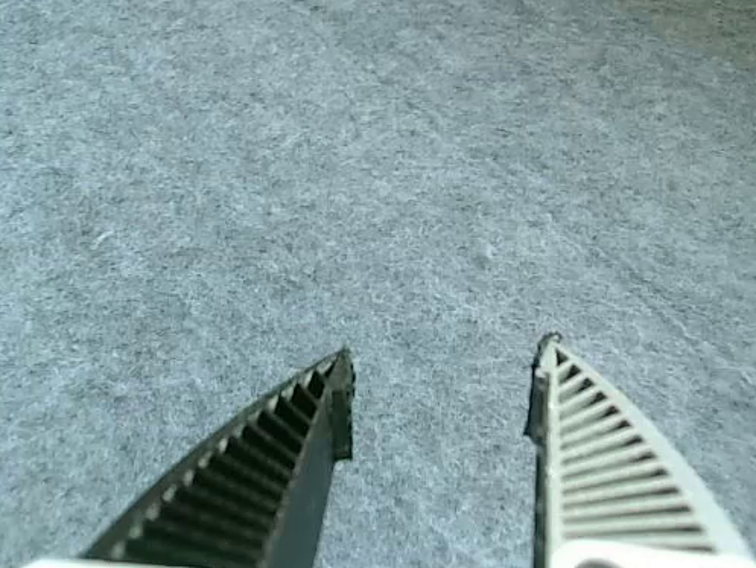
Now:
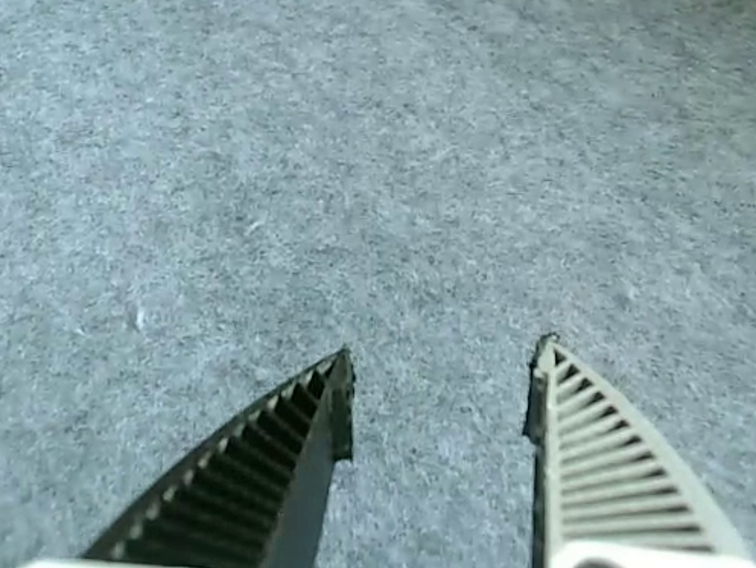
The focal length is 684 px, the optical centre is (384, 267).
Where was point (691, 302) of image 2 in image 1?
[546, 252]
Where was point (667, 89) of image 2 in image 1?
[509, 47]
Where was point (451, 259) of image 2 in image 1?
[309, 244]
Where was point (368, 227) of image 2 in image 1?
[223, 223]
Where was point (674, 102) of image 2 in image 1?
[517, 60]
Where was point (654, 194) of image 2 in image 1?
[505, 151]
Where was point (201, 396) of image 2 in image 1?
[58, 423]
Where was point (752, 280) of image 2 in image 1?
[602, 223]
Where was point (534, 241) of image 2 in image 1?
[391, 213]
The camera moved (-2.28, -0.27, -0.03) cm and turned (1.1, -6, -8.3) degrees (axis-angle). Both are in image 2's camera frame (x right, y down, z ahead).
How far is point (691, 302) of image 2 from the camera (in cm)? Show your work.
Same point in image 1: (546, 252)
Lens distortion: small
Without the rotation = (546, 252) rotated by (-1.1, 6, 8.3) degrees = (623, 294)
Shift in x = 623 - 691 = -68 px
Pixels from centre = 623 - 384 = 239 px
Depth = (focal length * move right - pixels from centre * move ahead) / shift = (684 * (-2.28) - 239 * (-0.03)) / (-68) = (-1559.52 - (-7.17)) / (-68) = -1552.35 / (-68) = 22.8 cm
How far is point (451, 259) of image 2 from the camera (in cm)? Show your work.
Same point in image 1: (309, 244)
Lens distortion: small
Without the rotation = (309, 244) rotated by (-1.1, 6, 8.3) degrees = (384, 252)
Shift in x = 384 - 451 = -67 px
Pixels from centre = 384 - 384 = 0 px
Depth = (focal length * move right - pixels from centre * move ahead) / shift = (684 * (-2.28) - 0 * (-0.03)) / (-67) = (-1559.52 - 0) / (-67) = -1559.52 / (-67) = 23.3 cm
